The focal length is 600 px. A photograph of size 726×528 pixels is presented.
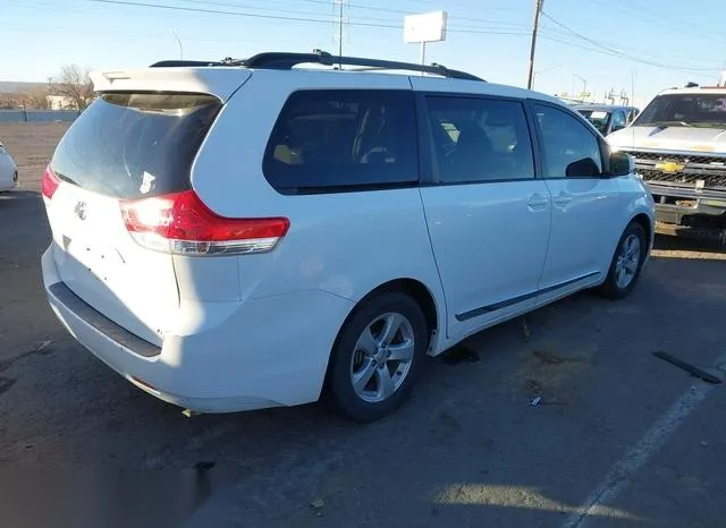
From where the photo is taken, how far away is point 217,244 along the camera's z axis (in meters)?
2.48

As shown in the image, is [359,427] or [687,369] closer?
[359,427]

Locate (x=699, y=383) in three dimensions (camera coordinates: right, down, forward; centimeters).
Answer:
(226, 80, 404)

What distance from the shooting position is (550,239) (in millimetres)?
4332

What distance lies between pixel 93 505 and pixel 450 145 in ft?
8.69

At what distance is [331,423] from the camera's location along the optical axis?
3.38 metres

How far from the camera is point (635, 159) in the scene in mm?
8133

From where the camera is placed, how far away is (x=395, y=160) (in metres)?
3.24

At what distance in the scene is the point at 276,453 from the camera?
3.09 m

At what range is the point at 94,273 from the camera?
9.78ft

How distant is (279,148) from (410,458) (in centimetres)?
167

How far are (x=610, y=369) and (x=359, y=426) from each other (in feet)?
6.39

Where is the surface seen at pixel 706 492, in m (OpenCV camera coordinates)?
(1.64, 1.09, 2.87)

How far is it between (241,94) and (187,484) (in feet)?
5.96

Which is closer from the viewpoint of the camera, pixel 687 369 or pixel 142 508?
pixel 142 508

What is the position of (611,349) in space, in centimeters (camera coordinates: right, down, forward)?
(188, 65, 455)

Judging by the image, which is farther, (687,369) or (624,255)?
(624,255)

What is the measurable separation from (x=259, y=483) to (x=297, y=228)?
1227mm

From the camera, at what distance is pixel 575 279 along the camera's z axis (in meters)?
4.87

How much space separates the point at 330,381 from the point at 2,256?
4866 mm

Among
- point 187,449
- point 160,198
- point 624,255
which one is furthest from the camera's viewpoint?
point 624,255

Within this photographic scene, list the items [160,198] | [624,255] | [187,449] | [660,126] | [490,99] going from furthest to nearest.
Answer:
[660,126] > [624,255] > [490,99] > [187,449] > [160,198]

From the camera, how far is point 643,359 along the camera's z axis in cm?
438
